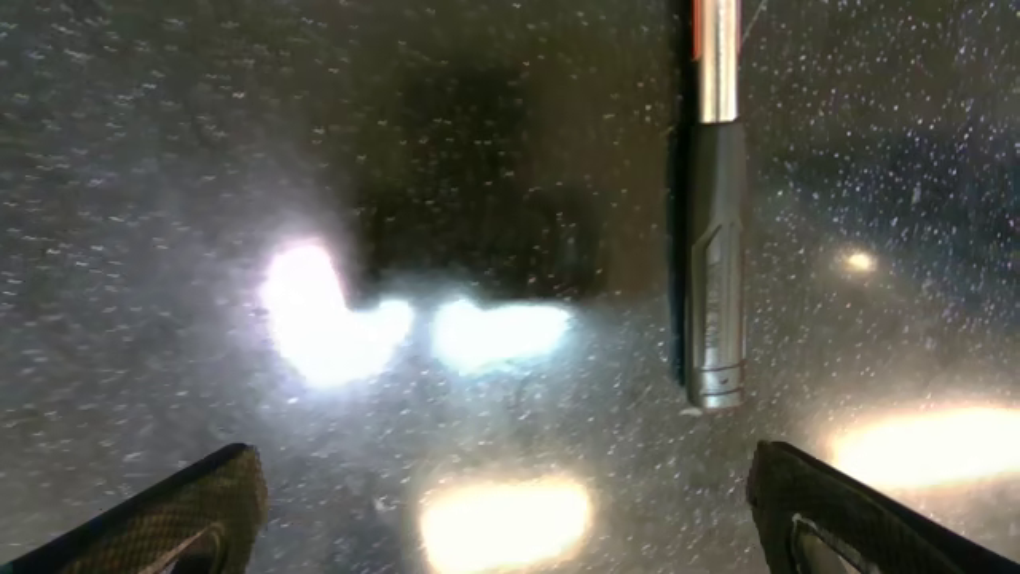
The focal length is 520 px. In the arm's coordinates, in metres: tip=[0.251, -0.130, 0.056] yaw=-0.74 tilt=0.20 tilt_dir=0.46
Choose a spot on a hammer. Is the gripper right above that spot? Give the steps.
Hammer: pixel (713, 239)
Going straight down, the gripper lands at: (498, 348)
Gap right in the picture ≈ 0.054 m
Gap up in the picture ≈ 0.033 m
Picture right, in the arm's axes = (cos(yaw), sin(yaw)) = (cos(-0.74), sin(-0.74)) = (0.738, -0.674)
Picture up, in the arm's axes = (-sin(yaw), cos(yaw)) = (0.674, 0.738)
Move = gap right × picture right + gap up × picture up = 0.054 × (0.738, -0.674) + 0.033 × (0.674, 0.738) = (0.062, -0.012) m
Goal = tip + move = (0.251, -0.130) + (0.062, -0.012) = (0.313, -0.142) m
Length of the move = √(0.062² + (-0.012)²) = 0.063 m
Lined up (within 0.02 m)? 0.063 ≥ 0.02, so no
